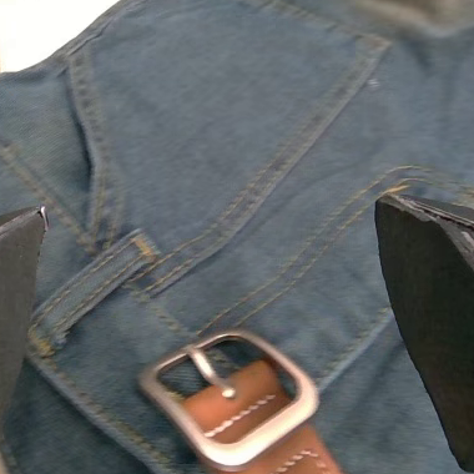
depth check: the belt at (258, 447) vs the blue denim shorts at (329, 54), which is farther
The blue denim shorts.
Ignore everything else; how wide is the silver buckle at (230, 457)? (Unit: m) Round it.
Around 0.04 meters.
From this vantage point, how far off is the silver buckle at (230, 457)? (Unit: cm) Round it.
Around 13 centimeters.
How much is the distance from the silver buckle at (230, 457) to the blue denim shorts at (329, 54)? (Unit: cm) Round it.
Around 20 centimeters.
